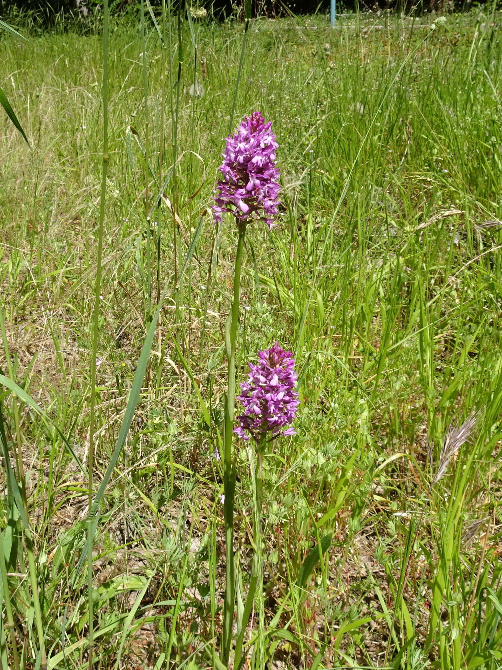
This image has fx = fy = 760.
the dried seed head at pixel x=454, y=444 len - 6 cm
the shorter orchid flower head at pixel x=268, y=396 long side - 7 cm
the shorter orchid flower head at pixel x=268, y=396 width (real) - 4 cm
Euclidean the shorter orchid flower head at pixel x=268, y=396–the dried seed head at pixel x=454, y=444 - 14 cm
